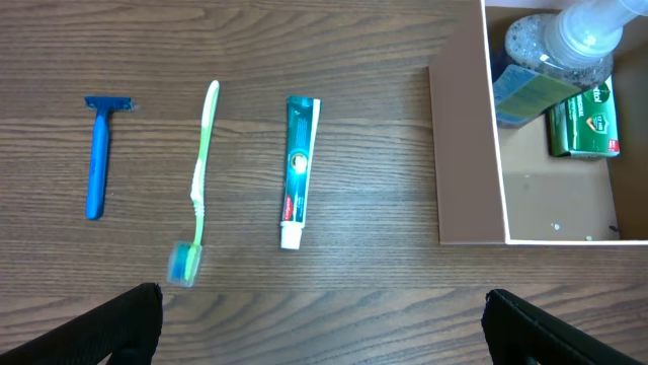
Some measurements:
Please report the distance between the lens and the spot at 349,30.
0.344 metres.
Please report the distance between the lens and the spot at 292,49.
0.335 metres.
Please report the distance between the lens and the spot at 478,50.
0.243 metres.
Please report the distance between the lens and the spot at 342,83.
0.332 metres.
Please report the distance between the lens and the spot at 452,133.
0.283 metres.
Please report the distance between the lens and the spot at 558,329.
0.068 metres.
